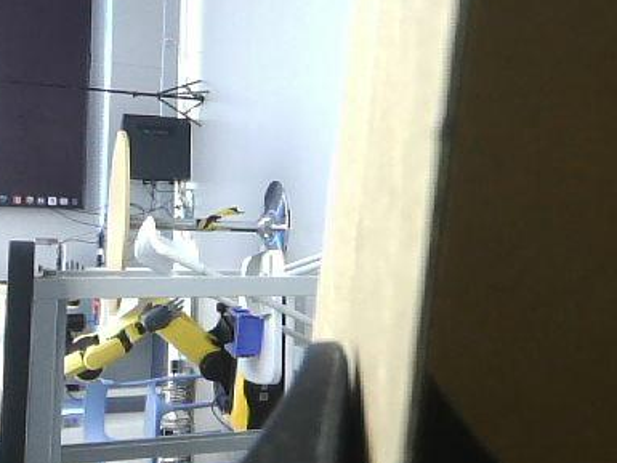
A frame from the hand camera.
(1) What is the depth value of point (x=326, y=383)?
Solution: Approx. 10 centimeters
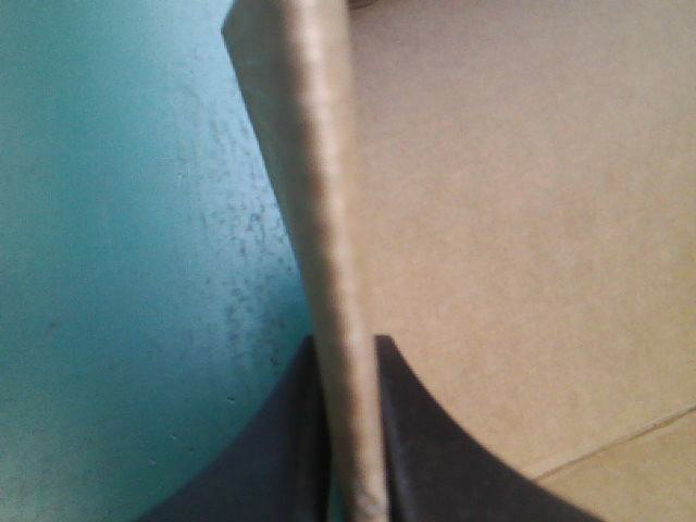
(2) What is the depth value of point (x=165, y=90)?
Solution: Approx. 31 centimeters
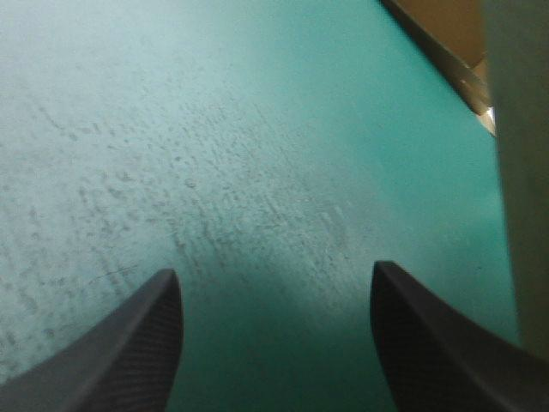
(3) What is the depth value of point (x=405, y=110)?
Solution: Approx. 64 centimeters
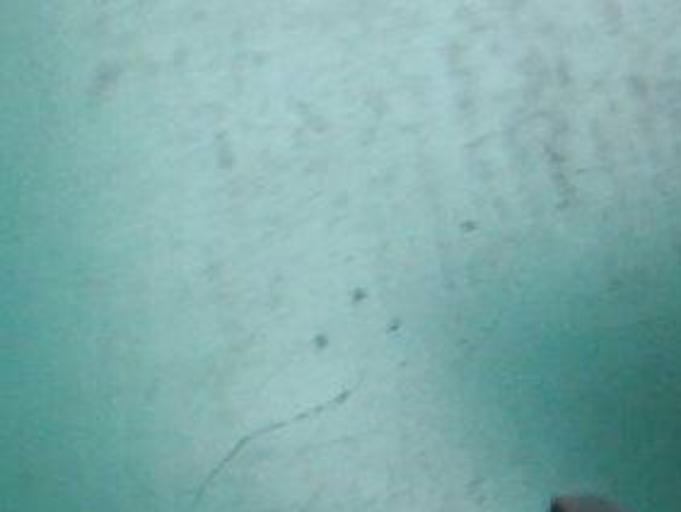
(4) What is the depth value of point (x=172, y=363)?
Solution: Approx. 26 centimeters
